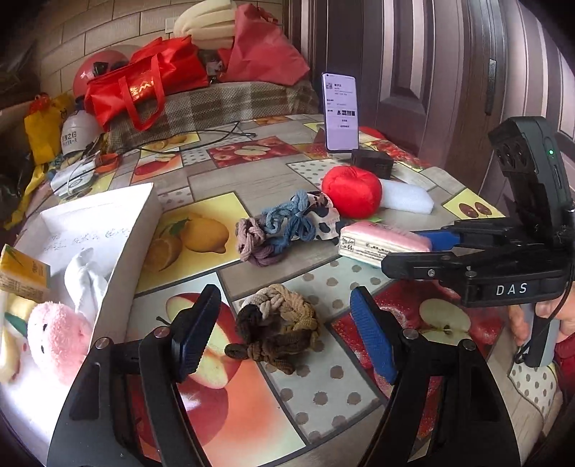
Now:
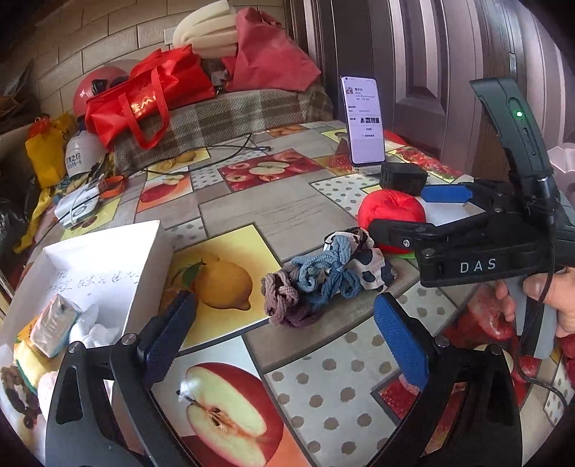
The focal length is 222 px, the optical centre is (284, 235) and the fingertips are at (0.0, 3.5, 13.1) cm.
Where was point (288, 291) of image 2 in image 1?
[256, 230]
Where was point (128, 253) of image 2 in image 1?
[122, 211]
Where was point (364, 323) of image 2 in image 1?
[320, 267]
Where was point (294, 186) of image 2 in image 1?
[273, 165]
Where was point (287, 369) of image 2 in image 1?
[252, 296]
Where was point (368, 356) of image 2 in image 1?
[323, 293]
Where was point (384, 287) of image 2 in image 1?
[338, 239]
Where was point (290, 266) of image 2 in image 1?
[260, 215]
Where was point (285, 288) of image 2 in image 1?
[254, 228]
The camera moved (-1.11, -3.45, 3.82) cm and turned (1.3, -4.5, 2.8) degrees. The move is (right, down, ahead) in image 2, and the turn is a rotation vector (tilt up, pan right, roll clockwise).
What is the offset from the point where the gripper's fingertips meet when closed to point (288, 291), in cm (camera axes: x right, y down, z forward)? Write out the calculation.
Same point in image 1: (256, 230)
Lens distortion: small
Corrected for the turn = (256, 230) rotated by (-1.3, 4.5, -2.8) degrees = (273, 236)
Disparity in y = 236 - 291 = -55 px
Pixels from centre = 236 - 235 = 1 px
Depth = (focal length × move down - pixels from centre × move ahead) / disparity = (222 × (-3.45) - 1 × 3.82) / (-55) = (-765.9 - 3.82) / (-55) = -769.72 / (-55) = 14.0 cm
Right of the camera ≈ 0.2 cm
Down from the camera ≈ 3.7 cm
From the fingertips = (right, down, depth) - fingertips = (0.2, 3.7, 14.0) - (0.0, 3.5, 13.1) = (0.2, 0.2, 0.9) cm
Between the fingers? maybe
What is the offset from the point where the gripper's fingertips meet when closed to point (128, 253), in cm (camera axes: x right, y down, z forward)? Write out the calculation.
Same point in image 1: (122, 211)
Lens distortion: too large to triangulate
Depth ≈ 20.5 cm
Right of the camera ≈ -17.7 cm
Down from the camera ≈ 2.1 cm
From the fingertips = (right, down, depth) - fingertips = (-17.7, 2.1, 20.5) - (0.0, 3.5, 13.1) = (-17.7, -1.4, 7.4) cm
Between the fingers? no
